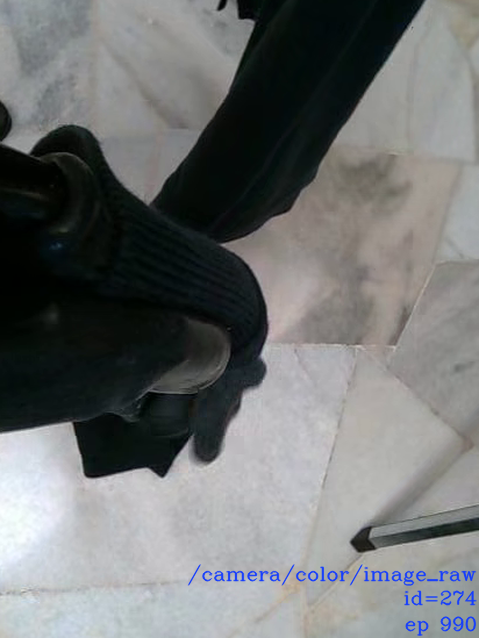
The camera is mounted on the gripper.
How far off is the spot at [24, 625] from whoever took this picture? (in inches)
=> 22.6 inches
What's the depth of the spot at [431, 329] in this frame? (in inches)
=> 28.0 inches
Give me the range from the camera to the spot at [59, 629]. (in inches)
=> 22.8 inches
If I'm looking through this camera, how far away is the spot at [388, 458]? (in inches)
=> 26.6 inches
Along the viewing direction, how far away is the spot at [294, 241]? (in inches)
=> 26.7 inches
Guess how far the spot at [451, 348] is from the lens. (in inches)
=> 28.2 inches
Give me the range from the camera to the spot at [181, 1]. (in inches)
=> 27.6 inches
